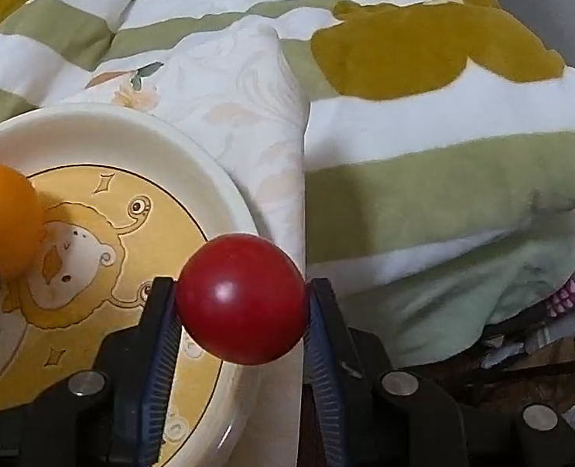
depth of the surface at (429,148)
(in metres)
Approx. 0.349 m
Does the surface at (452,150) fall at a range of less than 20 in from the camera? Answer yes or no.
Yes
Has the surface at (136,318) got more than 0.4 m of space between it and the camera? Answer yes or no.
No
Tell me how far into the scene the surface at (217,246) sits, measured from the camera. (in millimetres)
Approx. 111 mm
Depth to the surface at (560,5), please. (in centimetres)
Approx. 58.5 cm
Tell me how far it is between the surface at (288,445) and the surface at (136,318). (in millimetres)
Approx. 82 mm
